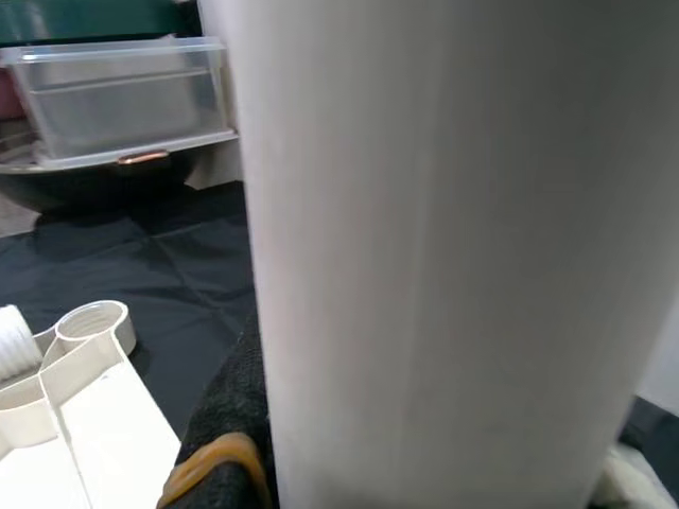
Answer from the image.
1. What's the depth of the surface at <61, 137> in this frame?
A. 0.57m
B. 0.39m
A
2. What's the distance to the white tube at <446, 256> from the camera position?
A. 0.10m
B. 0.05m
B
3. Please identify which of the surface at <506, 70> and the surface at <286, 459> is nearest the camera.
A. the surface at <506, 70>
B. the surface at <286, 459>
A
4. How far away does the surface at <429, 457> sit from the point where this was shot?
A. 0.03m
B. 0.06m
B
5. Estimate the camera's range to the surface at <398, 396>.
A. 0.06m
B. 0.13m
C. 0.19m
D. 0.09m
A
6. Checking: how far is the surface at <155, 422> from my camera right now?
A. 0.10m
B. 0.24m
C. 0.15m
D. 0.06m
B
